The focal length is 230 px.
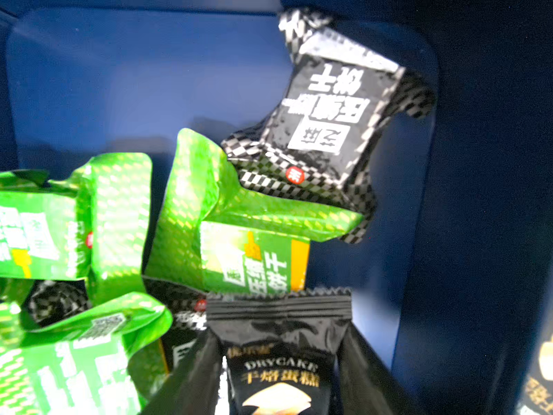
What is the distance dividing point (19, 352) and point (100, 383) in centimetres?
3.0

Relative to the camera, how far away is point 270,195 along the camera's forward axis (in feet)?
0.306

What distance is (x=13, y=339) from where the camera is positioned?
0.290 ft

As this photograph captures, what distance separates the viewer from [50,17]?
0.319ft

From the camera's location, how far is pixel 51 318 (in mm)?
107

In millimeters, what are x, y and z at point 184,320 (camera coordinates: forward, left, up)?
(102, 39, -45)

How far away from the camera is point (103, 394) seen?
0.087 metres

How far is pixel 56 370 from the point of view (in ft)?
0.283

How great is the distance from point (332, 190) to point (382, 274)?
5.2 cm

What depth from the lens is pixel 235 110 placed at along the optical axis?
0.324ft

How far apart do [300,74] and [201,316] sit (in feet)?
0.321

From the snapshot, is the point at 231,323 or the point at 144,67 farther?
the point at 144,67

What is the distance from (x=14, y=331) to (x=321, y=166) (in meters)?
0.127

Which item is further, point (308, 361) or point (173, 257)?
point (173, 257)

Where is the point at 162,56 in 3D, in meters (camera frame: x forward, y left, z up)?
(0.097, 0.047, 0.058)

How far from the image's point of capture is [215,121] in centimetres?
10.0

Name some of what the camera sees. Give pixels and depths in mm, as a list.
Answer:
- checkered black packet (335, 118): 80 mm
